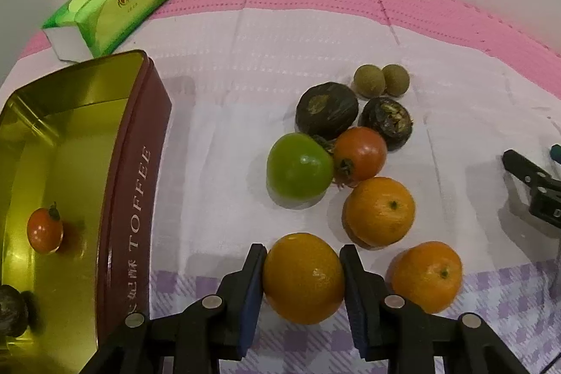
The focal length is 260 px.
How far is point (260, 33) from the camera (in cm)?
21.0
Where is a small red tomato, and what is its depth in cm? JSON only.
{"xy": [359, 147], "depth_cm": 14.3}
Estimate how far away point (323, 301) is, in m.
0.097
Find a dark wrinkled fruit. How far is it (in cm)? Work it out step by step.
Pixel: (382, 114)
Endpoints: (367, 103), (408, 138)
Apparent span = √((408 - 367)² + (138 - 103)²) = 54 px
Real span ≈ 3.6 cm
Depth = focal length · real span / apparent span = 260 · 3.6 / 54 = 17.3 cm
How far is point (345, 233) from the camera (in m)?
0.151
